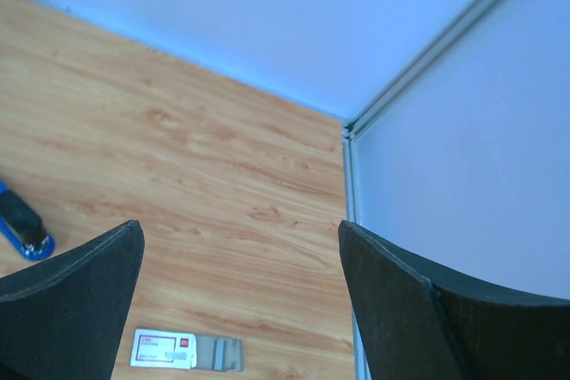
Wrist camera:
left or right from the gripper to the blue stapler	Left
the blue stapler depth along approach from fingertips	12.1 centimetres
